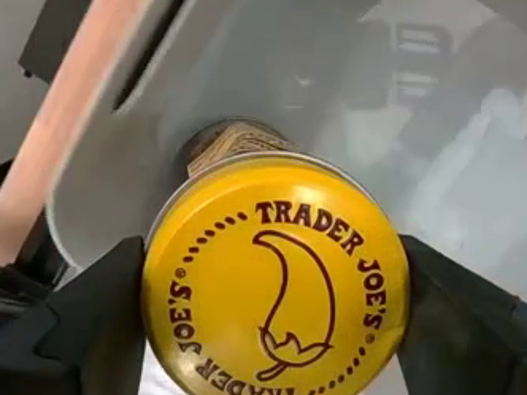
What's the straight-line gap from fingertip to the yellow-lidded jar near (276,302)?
Roughly 1.1in.
